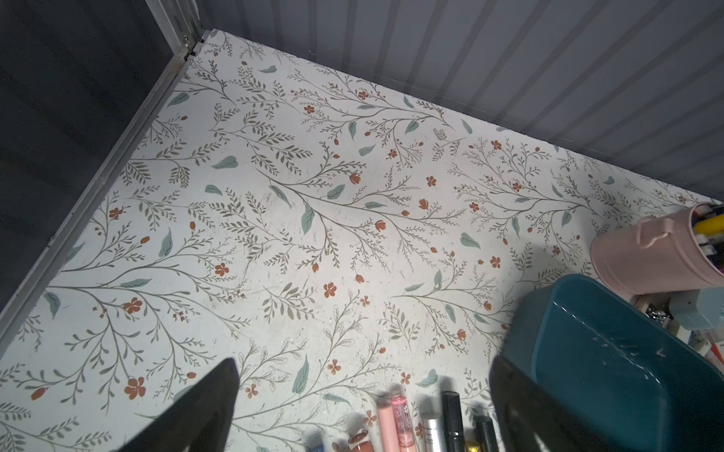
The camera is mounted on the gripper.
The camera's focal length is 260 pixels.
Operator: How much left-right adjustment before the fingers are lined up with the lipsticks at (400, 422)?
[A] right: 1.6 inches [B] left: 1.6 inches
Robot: [A]
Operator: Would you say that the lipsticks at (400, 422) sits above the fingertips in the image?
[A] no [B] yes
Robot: [A]
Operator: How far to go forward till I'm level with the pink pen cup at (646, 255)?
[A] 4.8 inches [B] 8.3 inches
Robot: [B]
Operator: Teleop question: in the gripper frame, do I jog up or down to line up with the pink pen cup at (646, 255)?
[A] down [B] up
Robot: [A]
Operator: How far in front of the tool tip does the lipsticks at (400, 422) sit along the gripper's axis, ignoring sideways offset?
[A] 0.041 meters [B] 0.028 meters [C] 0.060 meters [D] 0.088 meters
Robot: [D]
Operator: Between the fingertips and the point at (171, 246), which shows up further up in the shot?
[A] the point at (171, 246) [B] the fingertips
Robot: [A]
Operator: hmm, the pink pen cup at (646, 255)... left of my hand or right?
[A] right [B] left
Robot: [A]
